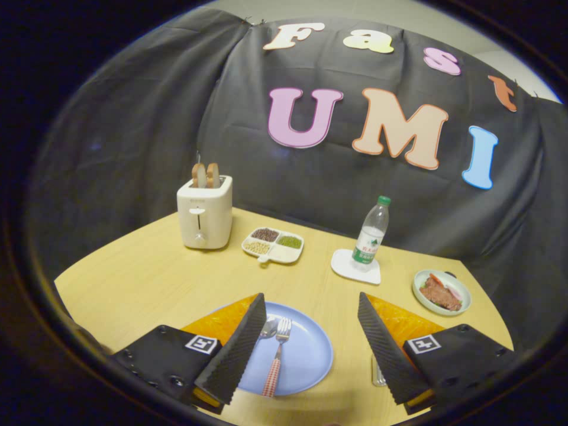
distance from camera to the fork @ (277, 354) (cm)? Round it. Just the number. 22
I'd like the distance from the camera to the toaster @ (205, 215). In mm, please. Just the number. 433
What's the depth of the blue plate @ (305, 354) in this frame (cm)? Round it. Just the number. 22
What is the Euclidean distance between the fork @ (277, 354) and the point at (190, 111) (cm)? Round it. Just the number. 106
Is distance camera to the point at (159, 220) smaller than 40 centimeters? no
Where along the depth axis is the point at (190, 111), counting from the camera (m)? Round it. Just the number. 0.74
